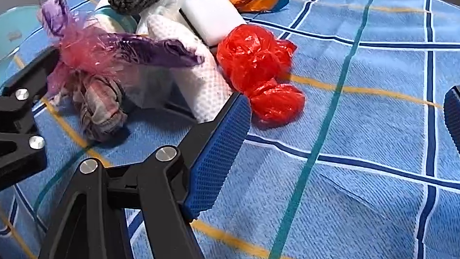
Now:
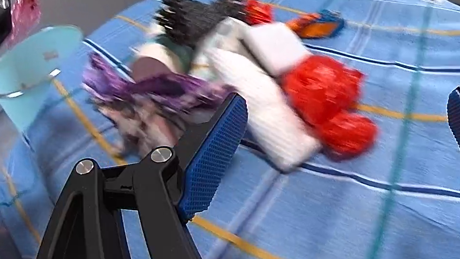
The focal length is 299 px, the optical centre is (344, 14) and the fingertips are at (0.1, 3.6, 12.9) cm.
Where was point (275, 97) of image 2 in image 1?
[207, 65]
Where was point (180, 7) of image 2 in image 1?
out of view
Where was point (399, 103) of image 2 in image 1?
[332, 75]
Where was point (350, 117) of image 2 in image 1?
[278, 86]
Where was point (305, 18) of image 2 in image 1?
out of view
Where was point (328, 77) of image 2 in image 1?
[254, 44]
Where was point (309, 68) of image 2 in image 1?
[239, 36]
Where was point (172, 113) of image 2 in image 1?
[108, 76]
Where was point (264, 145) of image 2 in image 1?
[194, 110]
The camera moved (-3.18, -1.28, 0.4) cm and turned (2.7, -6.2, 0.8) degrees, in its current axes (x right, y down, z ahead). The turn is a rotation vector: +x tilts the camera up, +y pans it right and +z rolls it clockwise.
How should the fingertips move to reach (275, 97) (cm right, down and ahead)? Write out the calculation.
Same point in image 1: (207, 65)
Lens distortion: too large to triangulate
Depth by eye ≈ 21.7 cm
Right of the camera ≈ -5.3 cm
Down from the camera ≈ 6.3 cm
Offset = (right, down, depth) - fingertips = (-5.3, 6.3, 21.7) - (0.1, 3.6, 12.9) = (-5.4, 2.7, 8.8) cm
Is that point where the fingertips would close? no
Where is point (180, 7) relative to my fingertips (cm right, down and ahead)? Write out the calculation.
Same point in image 1: out of view, so can't triangulate
Depth by eye ≈ 23.4 cm
Right of the camera ≈ -14.4 cm
Down from the camera ≈ -0.6 cm
Offset = (right, down, depth) - fingertips = (-14.4, -0.6, 23.4) - (0.1, 3.6, 12.9) = (-14.5, -4.2, 10.5) cm
Is that point where the fingertips would close? no
